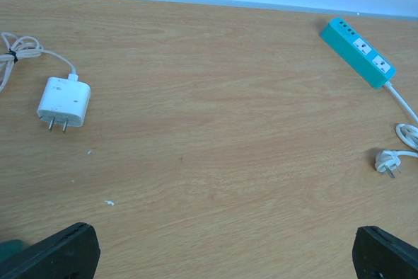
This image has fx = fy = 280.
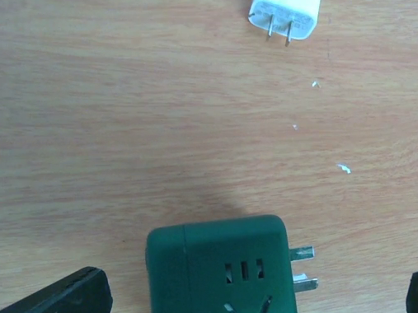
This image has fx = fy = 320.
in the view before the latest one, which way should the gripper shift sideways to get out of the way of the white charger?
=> Right.
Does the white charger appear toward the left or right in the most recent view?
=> Right.
